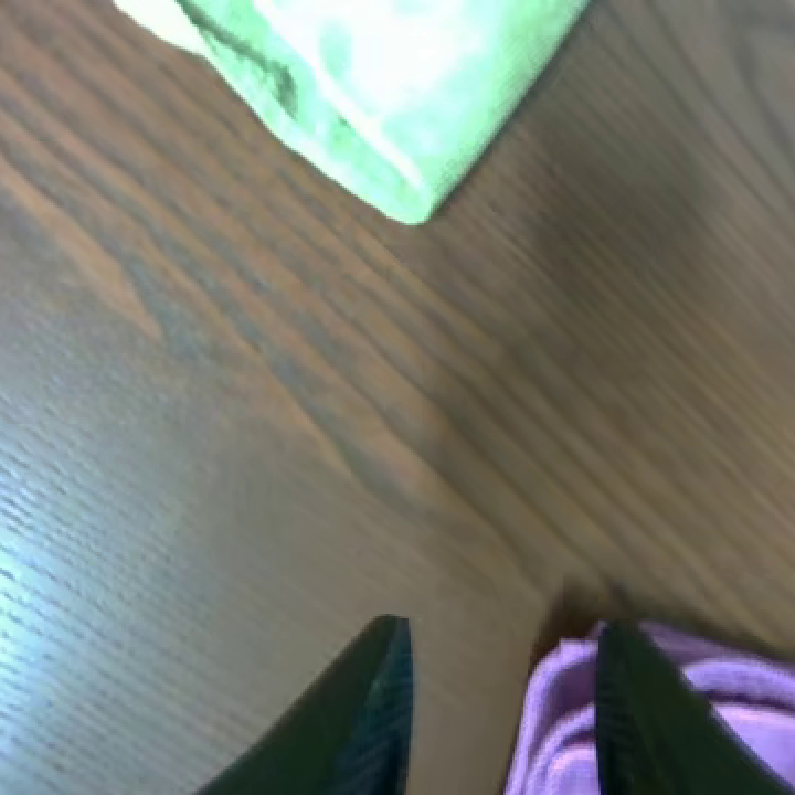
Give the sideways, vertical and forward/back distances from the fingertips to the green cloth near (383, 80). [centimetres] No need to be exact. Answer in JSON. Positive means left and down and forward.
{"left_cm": 3, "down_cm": -6, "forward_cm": 16}
